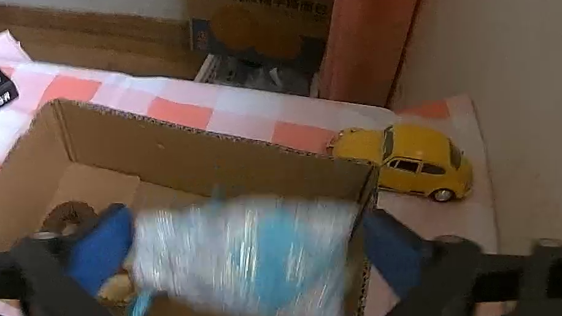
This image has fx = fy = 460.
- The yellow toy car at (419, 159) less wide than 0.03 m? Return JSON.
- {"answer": false}
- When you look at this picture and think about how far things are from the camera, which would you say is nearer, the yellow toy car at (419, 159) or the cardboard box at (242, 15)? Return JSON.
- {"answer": "yellow toy car"}
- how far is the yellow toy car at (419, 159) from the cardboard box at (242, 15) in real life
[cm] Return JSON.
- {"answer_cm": 74.2}
